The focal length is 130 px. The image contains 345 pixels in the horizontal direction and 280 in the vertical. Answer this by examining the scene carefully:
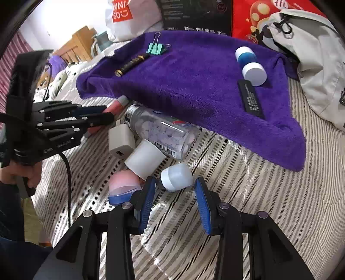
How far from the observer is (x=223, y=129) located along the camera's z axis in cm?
13.1

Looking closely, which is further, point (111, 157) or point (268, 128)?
point (111, 157)

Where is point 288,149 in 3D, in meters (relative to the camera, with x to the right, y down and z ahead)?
(0.112, 0.003, 0.096)

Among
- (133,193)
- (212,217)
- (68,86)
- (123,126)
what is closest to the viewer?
(212,217)

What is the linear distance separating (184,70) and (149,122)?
12.8cm

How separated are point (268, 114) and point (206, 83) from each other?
0.097 meters

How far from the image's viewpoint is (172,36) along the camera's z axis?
0.232m

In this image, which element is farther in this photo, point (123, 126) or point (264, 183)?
point (123, 126)

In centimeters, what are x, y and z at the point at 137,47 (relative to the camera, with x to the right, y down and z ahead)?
(-9.1, -24.3, 24.8)

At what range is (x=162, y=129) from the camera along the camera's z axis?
0.119 meters

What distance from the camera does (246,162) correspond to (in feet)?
0.411

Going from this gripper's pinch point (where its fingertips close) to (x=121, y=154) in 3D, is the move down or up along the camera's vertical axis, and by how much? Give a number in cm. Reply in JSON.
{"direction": "up", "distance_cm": 2.7}

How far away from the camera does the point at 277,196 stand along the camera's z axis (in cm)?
10.3

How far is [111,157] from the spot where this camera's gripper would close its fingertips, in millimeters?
89

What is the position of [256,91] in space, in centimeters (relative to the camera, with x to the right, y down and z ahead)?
(11.7, -8.0, 15.5)

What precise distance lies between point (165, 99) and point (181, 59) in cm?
13.5

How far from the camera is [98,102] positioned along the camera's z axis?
0.205 meters

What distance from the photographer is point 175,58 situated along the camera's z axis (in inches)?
8.47

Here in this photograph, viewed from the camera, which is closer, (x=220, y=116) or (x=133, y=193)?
(x=133, y=193)

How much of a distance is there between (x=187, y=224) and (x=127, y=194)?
0.208ft

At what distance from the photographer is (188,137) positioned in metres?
0.119

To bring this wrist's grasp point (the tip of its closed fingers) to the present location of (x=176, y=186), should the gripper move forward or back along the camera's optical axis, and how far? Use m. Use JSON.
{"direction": "back", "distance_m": 0.018}

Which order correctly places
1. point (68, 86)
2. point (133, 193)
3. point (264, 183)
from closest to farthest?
1. point (133, 193)
2. point (264, 183)
3. point (68, 86)

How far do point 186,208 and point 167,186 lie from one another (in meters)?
0.030

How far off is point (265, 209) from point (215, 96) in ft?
0.487

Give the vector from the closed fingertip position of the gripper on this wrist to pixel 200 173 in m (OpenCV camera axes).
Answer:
(0.024, -0.010, 0.001)

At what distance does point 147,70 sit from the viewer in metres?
0.210
